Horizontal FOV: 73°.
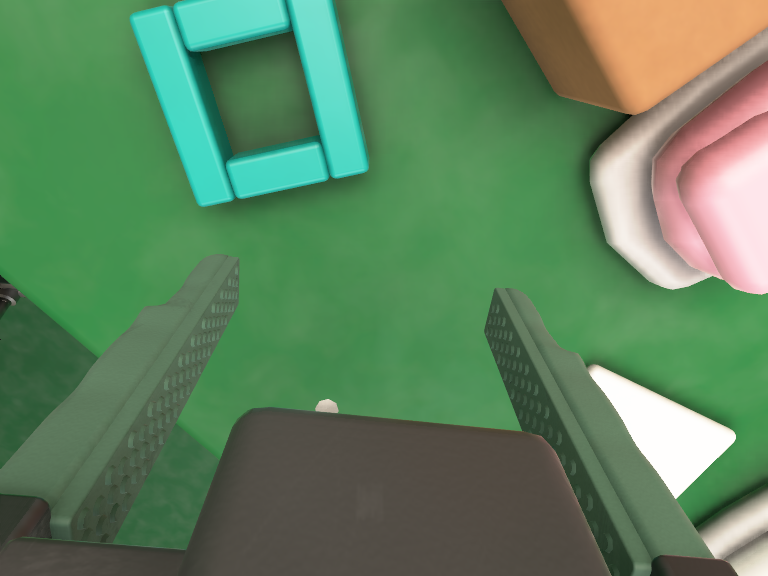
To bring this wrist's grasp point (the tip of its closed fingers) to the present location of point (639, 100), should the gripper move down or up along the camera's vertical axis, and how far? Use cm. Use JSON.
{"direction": "up", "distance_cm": 6.1}

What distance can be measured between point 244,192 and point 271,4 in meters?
0.076

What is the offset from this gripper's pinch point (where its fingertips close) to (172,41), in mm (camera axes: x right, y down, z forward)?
(-78, -100, 37)

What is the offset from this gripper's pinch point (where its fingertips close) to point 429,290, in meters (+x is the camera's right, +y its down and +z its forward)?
(0.030, -0.001, 0.109)

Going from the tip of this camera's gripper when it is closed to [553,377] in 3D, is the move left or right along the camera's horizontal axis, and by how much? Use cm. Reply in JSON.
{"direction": "right", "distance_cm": 4.6}

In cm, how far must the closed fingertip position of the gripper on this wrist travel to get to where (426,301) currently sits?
11.5

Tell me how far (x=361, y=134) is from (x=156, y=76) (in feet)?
0.282

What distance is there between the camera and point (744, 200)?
18.9 cm

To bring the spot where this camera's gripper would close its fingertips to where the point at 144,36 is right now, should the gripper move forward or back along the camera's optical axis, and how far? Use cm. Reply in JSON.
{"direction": "forward", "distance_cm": 3.6}

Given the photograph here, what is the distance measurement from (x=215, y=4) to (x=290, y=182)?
0.073 metres

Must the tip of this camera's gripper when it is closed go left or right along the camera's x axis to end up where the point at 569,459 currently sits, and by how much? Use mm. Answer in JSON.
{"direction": "right", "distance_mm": 42}

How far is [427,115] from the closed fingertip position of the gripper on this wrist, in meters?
0.112

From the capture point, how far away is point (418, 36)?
226mm

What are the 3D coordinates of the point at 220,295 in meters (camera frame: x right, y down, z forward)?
(-0.045, 0.002, 0.142)

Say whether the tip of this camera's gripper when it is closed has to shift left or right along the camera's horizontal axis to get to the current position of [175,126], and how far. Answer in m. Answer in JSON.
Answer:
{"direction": "left", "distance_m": 0.082}

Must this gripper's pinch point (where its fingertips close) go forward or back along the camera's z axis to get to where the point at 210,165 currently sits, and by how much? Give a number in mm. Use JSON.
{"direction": "forward", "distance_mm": 58}

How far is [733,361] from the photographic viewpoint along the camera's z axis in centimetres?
29.9

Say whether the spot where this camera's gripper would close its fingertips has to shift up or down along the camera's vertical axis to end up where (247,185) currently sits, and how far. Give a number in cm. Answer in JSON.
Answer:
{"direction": "up", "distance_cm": 4.8}

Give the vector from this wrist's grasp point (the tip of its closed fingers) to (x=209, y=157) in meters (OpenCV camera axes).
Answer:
(-0.070, -0.059, 0.056)

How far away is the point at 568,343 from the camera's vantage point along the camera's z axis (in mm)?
293
